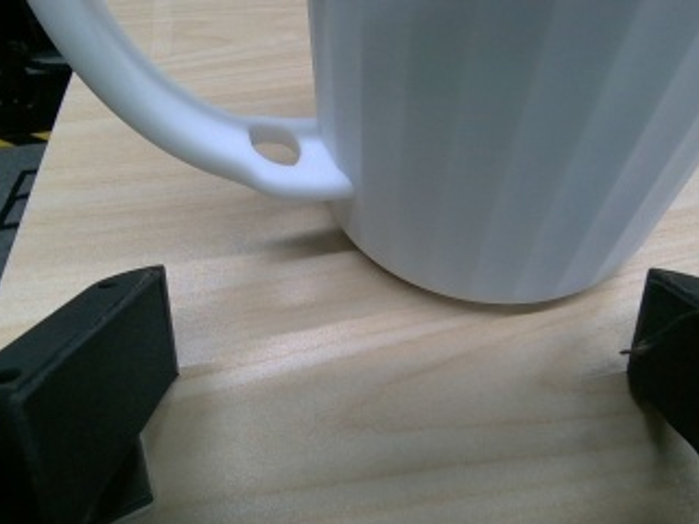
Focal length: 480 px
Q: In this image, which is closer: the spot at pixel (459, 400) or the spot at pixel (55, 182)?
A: The nearer one is the spot at pixel (459, 400).
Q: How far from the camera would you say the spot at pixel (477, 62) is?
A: About 6.8 centimeters from the camera.
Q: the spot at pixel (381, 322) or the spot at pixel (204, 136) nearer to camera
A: The spot at pixel (204, 136) sits closer.
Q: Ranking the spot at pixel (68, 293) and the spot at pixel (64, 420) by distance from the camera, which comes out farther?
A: The more distant is the spot at pixel (68, 293).
